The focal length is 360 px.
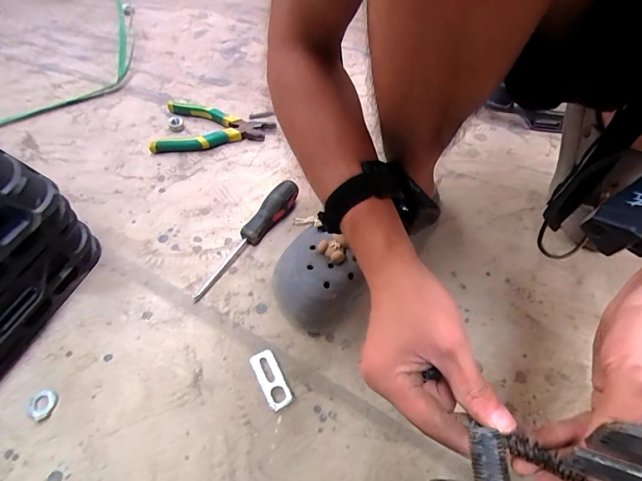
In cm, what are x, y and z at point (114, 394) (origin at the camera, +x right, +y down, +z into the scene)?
(-20.1, 15.0, 34.6)

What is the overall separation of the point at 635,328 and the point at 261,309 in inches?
12.63

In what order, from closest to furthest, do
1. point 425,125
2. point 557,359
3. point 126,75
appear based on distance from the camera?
point 425,125, point 557,359, point 126,75

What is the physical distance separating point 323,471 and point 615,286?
1.359ft

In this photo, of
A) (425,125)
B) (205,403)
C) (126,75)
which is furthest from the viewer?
(126,75)

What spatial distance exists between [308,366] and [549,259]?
1.130ft

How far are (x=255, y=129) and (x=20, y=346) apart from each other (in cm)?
41.1

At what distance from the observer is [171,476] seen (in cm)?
31.2

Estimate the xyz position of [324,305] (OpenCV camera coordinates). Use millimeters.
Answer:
(3, 67, 368)

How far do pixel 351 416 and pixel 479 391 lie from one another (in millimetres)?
166

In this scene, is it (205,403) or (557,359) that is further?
(557,359)

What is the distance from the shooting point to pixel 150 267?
1.410 feet

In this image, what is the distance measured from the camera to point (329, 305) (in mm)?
371

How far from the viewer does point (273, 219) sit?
466 millimetres

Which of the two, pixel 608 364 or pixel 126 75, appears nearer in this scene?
pixel 608 364

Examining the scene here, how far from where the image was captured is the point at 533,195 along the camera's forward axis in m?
0.534

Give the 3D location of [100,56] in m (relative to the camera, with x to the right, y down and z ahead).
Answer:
(-0.417, -0.350, 0.675)

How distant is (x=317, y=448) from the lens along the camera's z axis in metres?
0.330

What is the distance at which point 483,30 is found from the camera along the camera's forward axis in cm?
19.7

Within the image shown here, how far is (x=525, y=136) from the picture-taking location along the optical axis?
62.5 centimetres

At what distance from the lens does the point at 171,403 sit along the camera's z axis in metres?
0.346

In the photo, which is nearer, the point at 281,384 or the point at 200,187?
the point at 281,384

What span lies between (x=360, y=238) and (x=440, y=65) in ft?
0.412
